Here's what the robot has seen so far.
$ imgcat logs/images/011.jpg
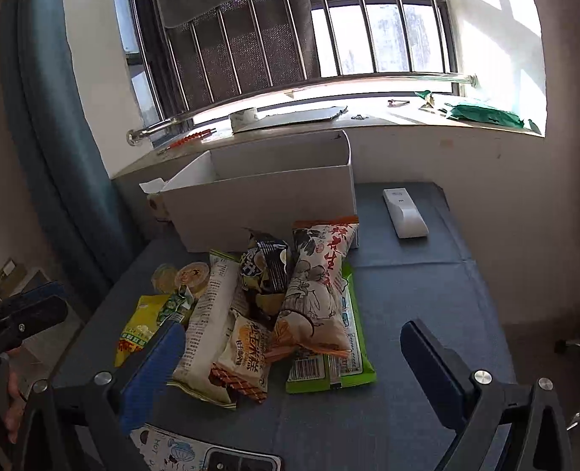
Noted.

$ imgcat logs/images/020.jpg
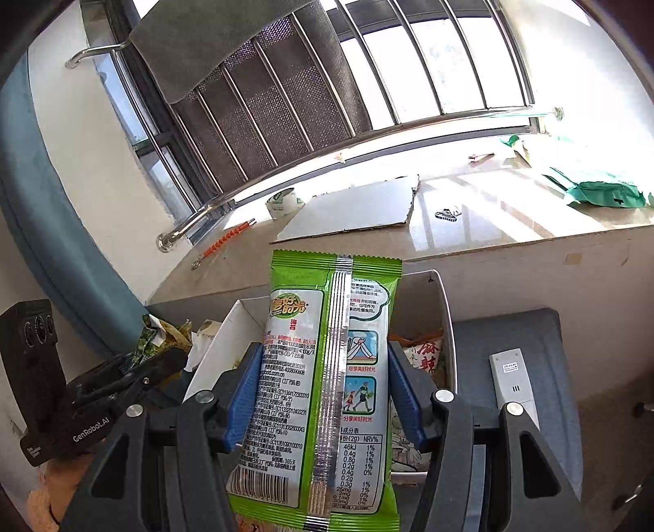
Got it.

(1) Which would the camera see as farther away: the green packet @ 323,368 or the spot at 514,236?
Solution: The spot at 514,236.
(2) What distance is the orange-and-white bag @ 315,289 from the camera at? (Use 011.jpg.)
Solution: Approximately 21.4cm.
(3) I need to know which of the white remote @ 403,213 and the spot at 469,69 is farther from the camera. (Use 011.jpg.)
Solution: The spot at 469,69.
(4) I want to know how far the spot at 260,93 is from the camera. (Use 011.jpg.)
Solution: Approximately 86.5cm.
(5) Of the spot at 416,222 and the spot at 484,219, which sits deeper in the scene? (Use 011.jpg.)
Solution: The spot at 484,219.
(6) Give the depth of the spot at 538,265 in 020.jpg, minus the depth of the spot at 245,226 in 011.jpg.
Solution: -13.8cm.
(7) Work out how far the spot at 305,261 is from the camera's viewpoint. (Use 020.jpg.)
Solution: Approximately 14.6cm.
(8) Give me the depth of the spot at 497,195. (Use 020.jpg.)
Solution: Approximately 30.9cm.
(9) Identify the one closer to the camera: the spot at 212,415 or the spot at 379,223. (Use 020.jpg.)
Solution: The spot at 212,415.
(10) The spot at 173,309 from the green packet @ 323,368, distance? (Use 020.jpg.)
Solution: Approximately 57.0cm.
